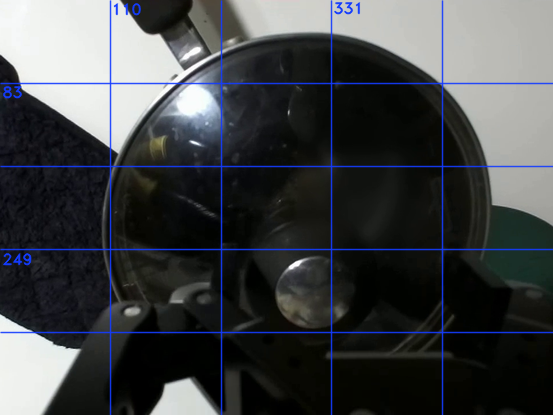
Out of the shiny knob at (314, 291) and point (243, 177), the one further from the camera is point (243, 177).
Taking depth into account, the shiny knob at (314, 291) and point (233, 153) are 72 mm apart.
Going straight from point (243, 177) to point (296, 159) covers 25 mm.
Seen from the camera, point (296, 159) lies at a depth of 189 mm.
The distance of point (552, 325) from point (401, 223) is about 104 mm.
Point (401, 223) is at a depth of 205 mm.
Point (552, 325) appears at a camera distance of 103 mm.
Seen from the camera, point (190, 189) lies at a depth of 190 mm.
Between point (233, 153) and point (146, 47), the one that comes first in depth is point (233, 153).
